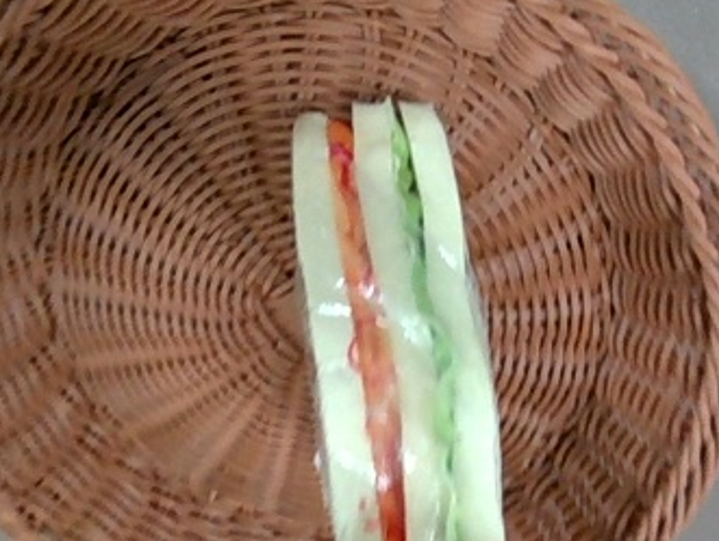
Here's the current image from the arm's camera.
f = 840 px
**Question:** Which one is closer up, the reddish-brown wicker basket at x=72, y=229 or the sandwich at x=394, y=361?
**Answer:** the sandwich

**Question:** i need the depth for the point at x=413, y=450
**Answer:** around 22.8 cm

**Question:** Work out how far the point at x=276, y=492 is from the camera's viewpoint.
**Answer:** around 35.8 cm

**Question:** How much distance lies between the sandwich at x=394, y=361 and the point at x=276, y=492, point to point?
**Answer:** around 14.7 cm

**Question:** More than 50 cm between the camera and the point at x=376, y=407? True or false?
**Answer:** false

